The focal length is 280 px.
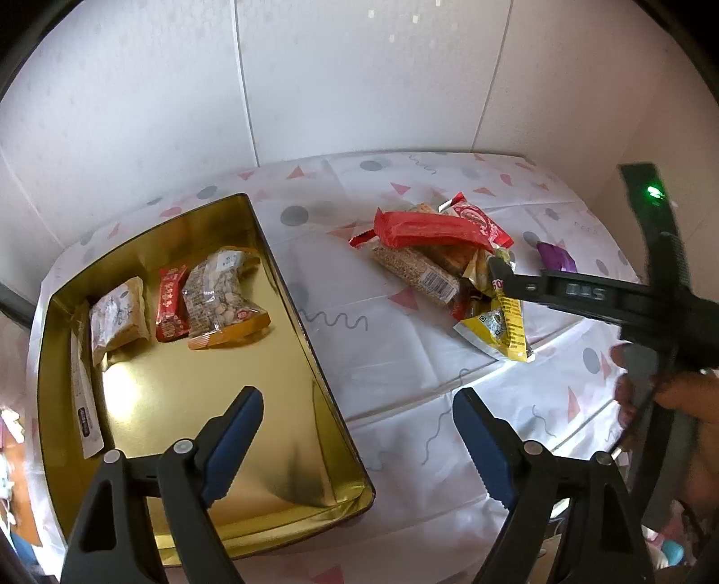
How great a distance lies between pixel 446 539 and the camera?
0.446ft

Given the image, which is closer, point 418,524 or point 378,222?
point 418,524

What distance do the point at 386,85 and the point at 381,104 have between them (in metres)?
0.032

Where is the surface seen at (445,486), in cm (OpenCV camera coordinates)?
(6.2, 12.4, 15.7)

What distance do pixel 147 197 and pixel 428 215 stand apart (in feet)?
1.268

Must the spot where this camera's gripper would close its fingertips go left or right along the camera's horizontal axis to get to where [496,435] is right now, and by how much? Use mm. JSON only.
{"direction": "right", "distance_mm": 46}

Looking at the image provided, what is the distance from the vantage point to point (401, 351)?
20.9 centimetres

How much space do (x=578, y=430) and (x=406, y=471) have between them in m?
0.171

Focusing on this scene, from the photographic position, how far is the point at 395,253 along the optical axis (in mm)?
228

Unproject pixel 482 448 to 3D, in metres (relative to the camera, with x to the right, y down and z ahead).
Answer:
(0.043, 0.047, 0.079)

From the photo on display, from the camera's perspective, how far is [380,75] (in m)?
0.268

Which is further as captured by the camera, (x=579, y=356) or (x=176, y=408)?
(x=579, y=356)

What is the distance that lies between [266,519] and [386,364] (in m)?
0.146

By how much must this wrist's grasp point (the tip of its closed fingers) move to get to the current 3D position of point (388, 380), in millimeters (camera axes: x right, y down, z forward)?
(24, 17, 66)

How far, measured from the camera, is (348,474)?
16.1 cm

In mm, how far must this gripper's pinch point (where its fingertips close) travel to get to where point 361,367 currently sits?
70

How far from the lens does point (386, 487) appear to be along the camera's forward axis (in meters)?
0.158

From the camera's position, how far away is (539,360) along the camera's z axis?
0.209 m

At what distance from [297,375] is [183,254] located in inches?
7.14

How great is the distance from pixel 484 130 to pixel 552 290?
43.8cm

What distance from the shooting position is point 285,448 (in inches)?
6.65

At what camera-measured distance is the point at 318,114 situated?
300 millimetres

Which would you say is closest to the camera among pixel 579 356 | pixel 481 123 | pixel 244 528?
pixel 244 528

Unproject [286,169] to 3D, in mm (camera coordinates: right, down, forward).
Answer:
(-94, -190, 328)

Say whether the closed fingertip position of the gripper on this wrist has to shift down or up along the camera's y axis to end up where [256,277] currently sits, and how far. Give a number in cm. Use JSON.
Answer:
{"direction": "up", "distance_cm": 6.4}

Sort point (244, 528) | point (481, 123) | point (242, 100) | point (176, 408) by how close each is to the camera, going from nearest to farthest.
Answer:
point (244, 528)
point (176, 408)
point (242, 100)
point (481, 123)

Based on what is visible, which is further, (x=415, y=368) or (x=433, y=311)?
(x=433, y=311)
